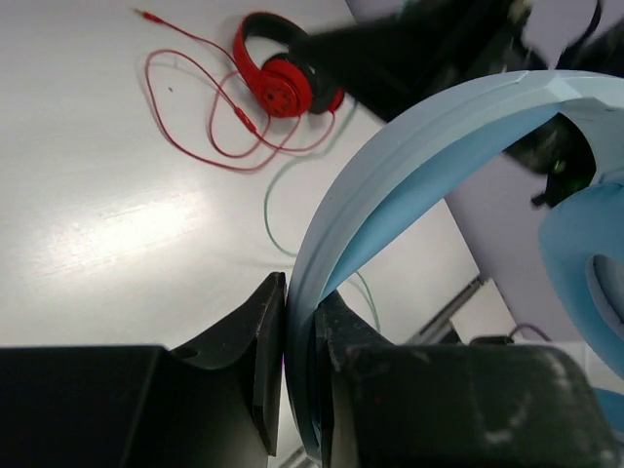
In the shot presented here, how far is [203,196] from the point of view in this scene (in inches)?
18.76

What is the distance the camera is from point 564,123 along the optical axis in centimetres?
24.7

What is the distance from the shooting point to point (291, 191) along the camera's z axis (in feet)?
1.847

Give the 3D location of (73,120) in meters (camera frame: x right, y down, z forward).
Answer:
(-0.262, -0.130, 0.411)

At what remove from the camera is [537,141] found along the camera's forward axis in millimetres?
257

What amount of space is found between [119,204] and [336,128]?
38.8cm

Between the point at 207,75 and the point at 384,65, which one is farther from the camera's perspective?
the point at 207,75

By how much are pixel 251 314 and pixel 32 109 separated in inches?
16.85

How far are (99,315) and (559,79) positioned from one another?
0.405m

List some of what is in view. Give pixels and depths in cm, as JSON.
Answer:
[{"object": "red-and-black headphones", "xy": [283, 83], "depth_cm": 51.8}]

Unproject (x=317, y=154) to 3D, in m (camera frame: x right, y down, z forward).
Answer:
(0.004, -0.137, 0.617)

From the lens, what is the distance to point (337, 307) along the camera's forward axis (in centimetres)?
10.6

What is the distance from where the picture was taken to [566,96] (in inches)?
4.11

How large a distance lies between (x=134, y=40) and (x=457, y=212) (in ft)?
2.145

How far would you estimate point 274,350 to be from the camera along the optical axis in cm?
10.3

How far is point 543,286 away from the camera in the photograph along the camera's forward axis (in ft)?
2.412

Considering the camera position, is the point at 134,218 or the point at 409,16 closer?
the point at 409,16

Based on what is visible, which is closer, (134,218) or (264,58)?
(134,218)
